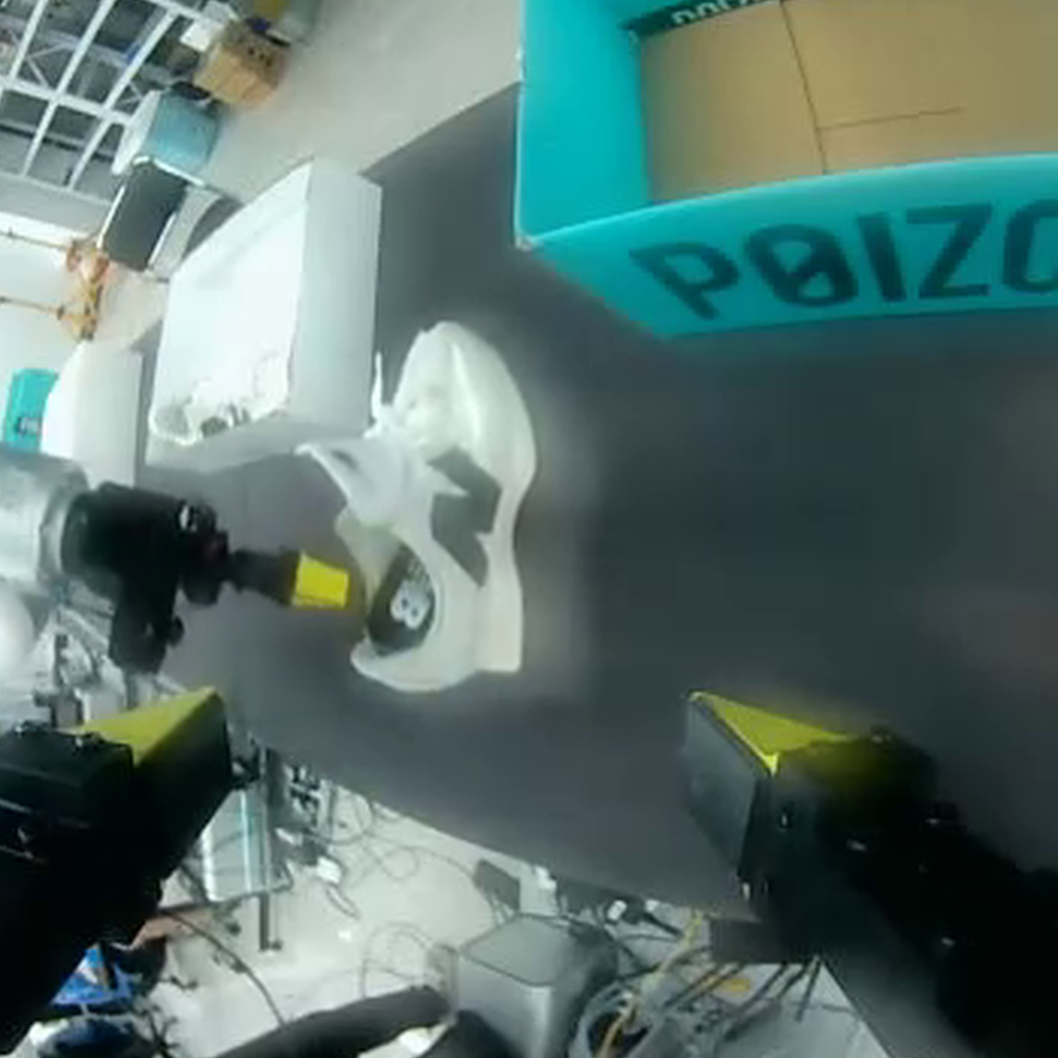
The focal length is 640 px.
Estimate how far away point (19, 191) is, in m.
3.564
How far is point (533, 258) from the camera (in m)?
0.515
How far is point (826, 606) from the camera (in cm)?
32.8
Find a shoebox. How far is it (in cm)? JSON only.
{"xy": [863, 71], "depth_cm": 31.9}
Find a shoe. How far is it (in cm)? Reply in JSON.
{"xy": [433, 488], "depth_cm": 45.1}
